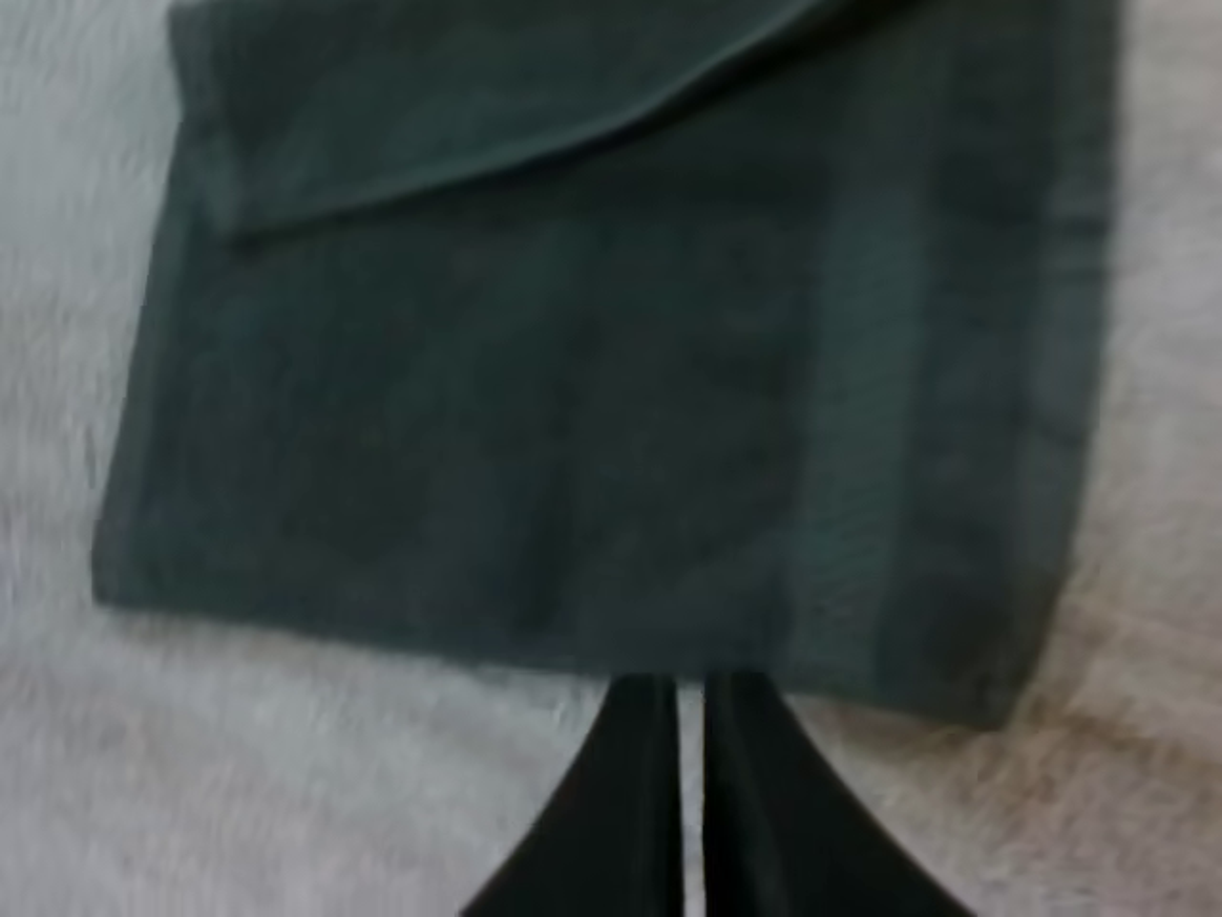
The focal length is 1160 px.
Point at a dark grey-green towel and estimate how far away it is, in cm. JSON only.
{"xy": [625, 335], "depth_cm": 32.0}
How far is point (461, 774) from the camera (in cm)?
31.2
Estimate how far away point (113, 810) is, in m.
0.33
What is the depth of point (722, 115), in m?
0.33
